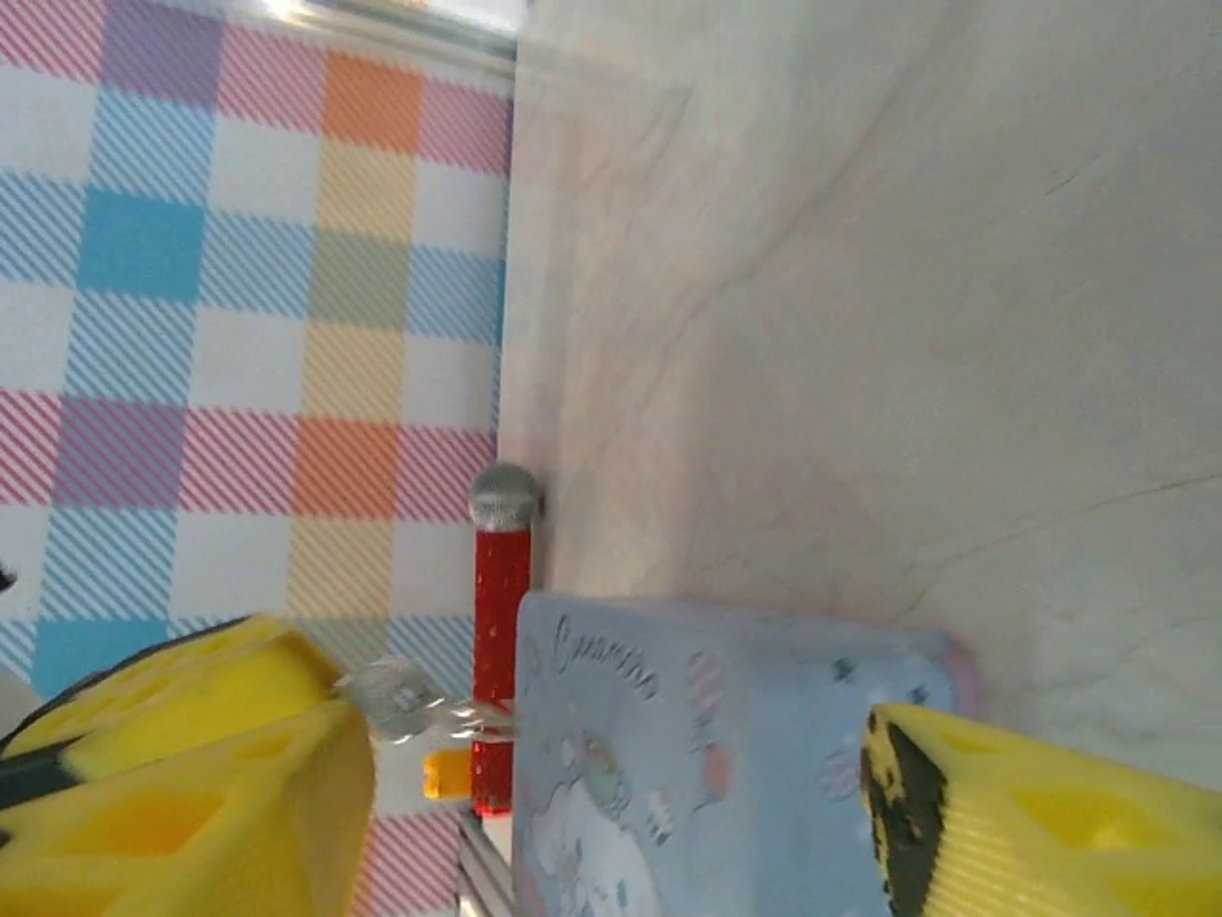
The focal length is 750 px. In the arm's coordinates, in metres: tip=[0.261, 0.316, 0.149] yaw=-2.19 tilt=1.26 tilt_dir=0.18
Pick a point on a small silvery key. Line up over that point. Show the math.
Small silvery key: at (411, 703)
Where the gripper would land: right of the picture
Error right in the picture: about -0.056 m
Error up in the picture: about 0.003 m
Picture right, in the arm's axes = (cos(yaw), sin(yaw)) = (cos(-2.19), sin(-2.19)) = (-0.580, -0.814)
Picture up, in the arm's axes = (-sin(yaw), cos(yaw)) = (0.814, -0.580)
Move = error right * picture right + error up * picture up = -0.056 * (-0.580, -0.814) + 0.003 * (0.814, -0.580) = (0.035, 0.044) m
Target = tip + move = (0.261, 0.316) + (0.035, 0.044) = (0.296, 0.360) m
Length of the move = sqrt(0.035^2 + 0.044^2) = 0.056 m
Lined up already (within 0.02 m)? 0.056 >= 0.02, so no
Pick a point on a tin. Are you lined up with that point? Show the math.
Tin: at (745, 765)
Where the gripper would land: right of the picture
Error right in the picture: about -0.063 m
Error up in the picture: about -0.012 m
Picture right, in the arm's axes = (cos(yaw), sin(yaw)) = (cos(-2.19), sin(-2.19)) = (-0.580, -0.814)
Picture up, in the arm's axes = (-sin(yaw), cos(yaw)) = (0.814, -0.580)
Move = error right * picture right + error up * picture up = -0.063 * (-0.580, -0.814) + (-0.012) * (0.814, -0.580) = (0.027, 0.058) m
Target = tip + move = (0.261, 0.316) + (0.027, 0.058) = (0.288, 0.374) m
Length of the move = sqrt(0.027^2 + 0.058^2) = 0.064 m
Lined up (within 0.02 m)? 0.064 >= 0.02, so no
